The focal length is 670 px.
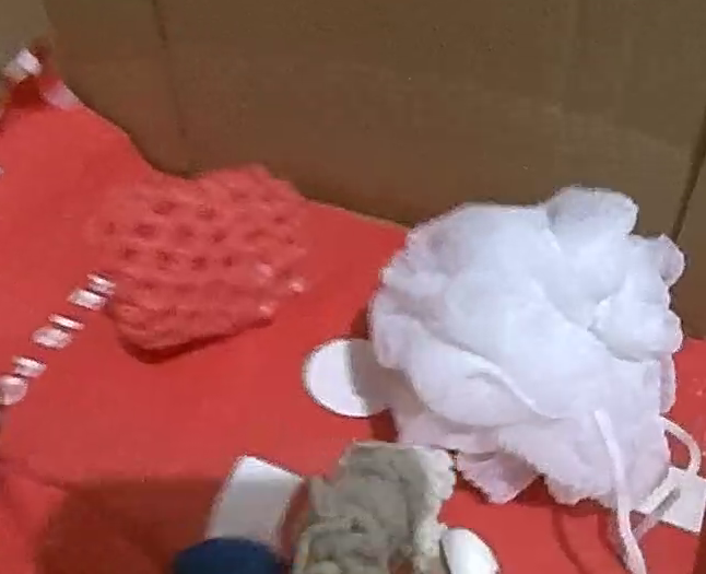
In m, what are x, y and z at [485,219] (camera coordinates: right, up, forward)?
(0.035, 0.019, 0.177)

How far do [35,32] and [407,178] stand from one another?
18.9 cm

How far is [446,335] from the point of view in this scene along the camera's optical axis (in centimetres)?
16.9

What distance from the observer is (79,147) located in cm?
29.9

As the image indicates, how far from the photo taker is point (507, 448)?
16.4 centimetres

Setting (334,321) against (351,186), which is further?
(351,186)

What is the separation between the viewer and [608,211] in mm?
171

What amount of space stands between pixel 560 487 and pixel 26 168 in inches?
10.29

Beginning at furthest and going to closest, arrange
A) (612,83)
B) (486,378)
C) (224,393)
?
(224,393) → (612,83) → (486,378)

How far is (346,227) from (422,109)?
0.207 ft

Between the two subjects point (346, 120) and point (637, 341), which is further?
point (346, 120)

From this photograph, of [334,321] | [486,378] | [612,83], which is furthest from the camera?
[334,321]

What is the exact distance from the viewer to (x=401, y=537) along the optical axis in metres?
0.12

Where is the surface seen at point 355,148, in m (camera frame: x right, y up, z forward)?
(0.001, 0.055, 0.261)

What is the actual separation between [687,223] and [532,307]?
86 millimetres

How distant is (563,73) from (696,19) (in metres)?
0.05

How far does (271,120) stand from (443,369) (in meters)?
0.15

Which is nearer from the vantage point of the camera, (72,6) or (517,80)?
(517,80)

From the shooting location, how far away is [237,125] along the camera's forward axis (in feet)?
0.92

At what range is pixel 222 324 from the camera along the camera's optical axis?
8.71 inches

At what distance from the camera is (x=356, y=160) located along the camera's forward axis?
26.5cm

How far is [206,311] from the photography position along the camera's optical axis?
21.3cm

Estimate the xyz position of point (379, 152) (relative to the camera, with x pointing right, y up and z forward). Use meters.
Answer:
(0.010, 0.053, 0.257)
